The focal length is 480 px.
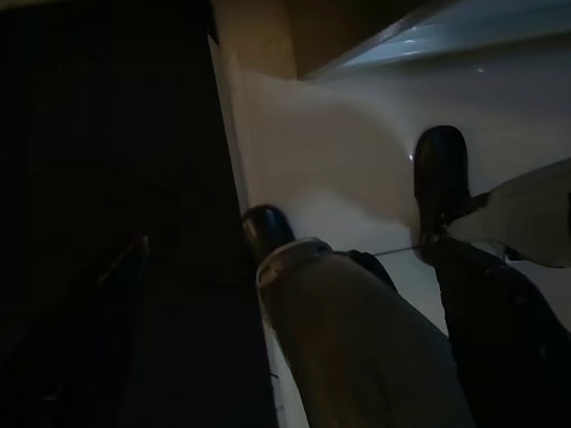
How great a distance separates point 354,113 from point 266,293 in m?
0.300

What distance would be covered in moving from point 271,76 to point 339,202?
0.186m

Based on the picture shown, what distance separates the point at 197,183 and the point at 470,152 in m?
0.365

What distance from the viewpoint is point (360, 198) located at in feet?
2.124

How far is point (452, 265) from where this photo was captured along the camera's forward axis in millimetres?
100

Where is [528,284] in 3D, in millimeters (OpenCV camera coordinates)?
(42, 12, 86)

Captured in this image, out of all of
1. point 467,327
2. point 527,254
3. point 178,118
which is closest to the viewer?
point 467,327

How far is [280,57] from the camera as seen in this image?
23.98 inches

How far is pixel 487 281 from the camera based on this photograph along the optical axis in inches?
3.47

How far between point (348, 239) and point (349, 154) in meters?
0.113

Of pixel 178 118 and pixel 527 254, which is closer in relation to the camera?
pixel 527 254

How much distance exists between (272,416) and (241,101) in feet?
1.394

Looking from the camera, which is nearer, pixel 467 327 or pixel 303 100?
pixel 467 327

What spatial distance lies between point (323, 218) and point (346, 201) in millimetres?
38

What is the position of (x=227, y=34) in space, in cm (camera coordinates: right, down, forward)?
(-7.2, -22.5, 59.6)

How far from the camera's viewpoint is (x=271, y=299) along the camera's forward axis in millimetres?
373

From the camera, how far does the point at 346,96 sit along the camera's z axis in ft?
2.062

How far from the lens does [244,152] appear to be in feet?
2.025

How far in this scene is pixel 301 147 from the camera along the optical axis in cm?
62.8

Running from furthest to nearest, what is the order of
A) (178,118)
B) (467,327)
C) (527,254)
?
(178,118) > (527,254) > (467,327)

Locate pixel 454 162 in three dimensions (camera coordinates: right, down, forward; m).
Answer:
(0.212, -0.064, 0.615)

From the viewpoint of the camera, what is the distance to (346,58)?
43.2 centimetres

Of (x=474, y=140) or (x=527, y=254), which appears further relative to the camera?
(x=474, y=140)
